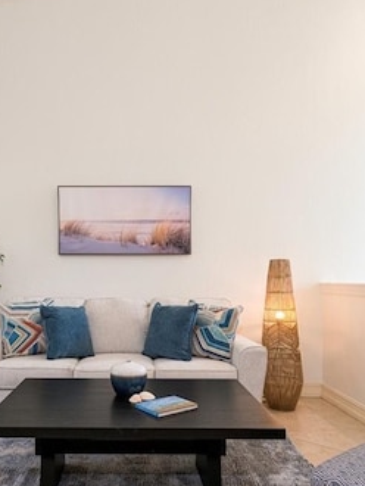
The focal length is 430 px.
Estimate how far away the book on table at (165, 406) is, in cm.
209.6
